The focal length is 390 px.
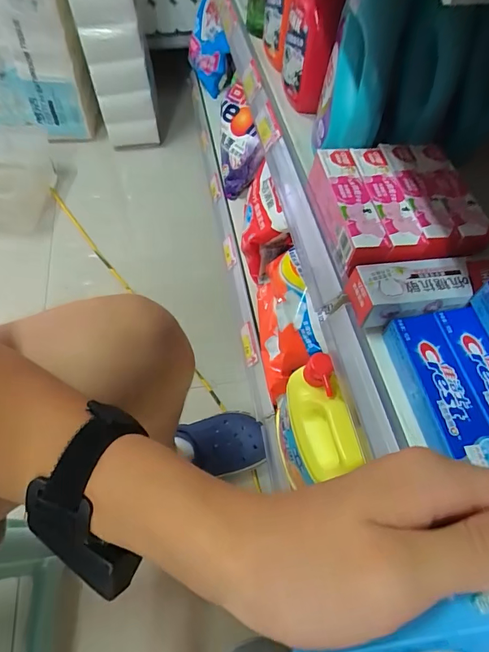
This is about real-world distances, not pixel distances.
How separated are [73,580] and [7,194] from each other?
0.898 metres

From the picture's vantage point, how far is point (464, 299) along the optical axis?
0.360 m

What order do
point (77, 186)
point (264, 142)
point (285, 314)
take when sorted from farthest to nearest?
point (77, 186)
point (285, 314)
point (264, 142)

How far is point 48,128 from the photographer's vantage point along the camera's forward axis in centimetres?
130.3

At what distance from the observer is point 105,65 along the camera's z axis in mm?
1138

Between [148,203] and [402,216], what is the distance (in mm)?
1285

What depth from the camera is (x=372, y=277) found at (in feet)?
1.182

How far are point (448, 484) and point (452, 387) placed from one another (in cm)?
18.7

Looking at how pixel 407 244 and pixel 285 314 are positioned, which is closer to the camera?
pixel 407 244

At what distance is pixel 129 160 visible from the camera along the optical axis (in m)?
1.352

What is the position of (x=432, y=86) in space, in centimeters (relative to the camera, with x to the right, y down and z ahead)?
(20.3, -25.9, 42.3)

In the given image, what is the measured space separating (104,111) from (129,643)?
53.47 inches

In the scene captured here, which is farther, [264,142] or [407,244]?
[264,142]

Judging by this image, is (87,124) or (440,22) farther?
(87,124)

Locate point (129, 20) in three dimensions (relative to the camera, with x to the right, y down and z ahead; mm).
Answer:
(-299, -793, 1020)

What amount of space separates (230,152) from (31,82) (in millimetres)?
709

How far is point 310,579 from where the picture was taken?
13.9 cm

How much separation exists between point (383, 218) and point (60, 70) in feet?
4.005

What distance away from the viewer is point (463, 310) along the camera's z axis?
14.15 inches

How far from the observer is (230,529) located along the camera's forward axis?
0.528 feet

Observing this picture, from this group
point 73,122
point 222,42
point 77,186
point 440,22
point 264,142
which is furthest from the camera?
point 77,186

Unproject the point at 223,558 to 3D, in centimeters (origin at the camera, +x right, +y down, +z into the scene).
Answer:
(-0.8, 9.2, 15.5)

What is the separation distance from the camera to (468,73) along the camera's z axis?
42.8cm
